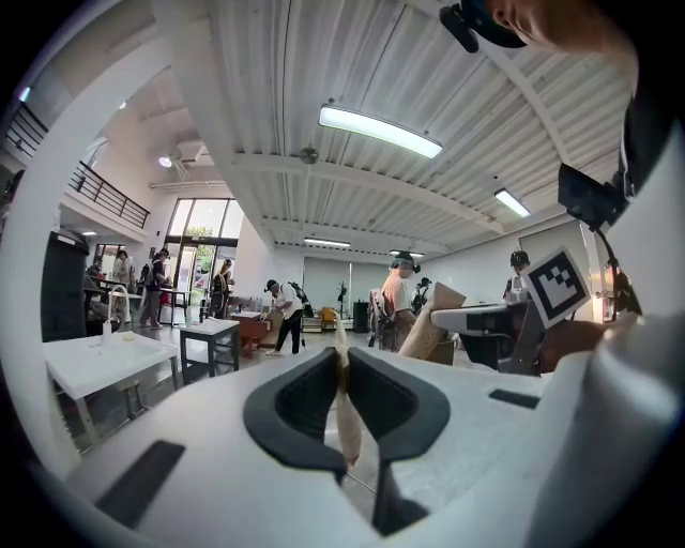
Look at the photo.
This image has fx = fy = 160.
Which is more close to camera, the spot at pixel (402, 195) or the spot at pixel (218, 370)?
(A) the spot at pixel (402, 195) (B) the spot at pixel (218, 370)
B
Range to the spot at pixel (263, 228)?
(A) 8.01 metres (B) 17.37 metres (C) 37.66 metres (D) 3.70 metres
D
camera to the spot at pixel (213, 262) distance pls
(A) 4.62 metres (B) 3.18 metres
A
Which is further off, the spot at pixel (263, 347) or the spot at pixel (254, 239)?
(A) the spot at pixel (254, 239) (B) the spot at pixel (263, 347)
A
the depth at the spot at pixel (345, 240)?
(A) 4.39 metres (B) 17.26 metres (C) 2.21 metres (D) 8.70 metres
A
